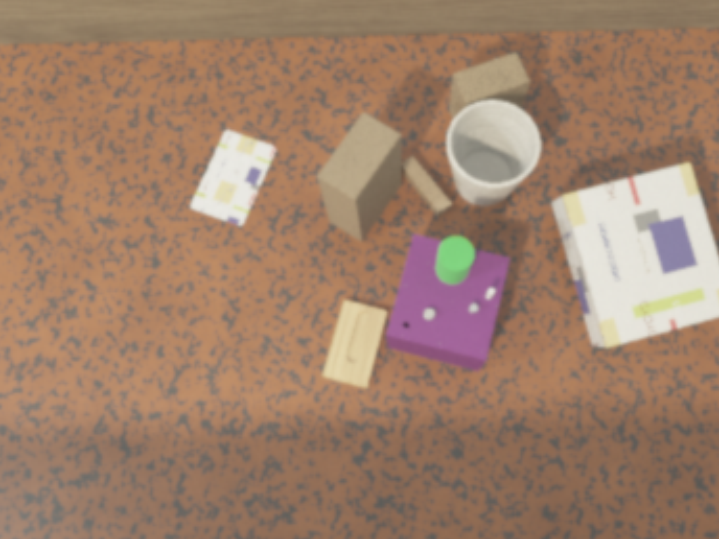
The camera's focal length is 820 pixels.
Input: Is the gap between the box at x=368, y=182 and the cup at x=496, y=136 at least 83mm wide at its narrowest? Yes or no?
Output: no
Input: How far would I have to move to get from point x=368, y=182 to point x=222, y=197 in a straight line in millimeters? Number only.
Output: 190
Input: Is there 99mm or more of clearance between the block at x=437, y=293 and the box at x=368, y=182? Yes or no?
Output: no
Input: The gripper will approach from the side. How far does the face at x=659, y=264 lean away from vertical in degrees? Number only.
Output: 79
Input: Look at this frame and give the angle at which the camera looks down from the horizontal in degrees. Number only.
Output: 75
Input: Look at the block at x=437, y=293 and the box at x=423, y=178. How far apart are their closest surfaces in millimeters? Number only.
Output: 42
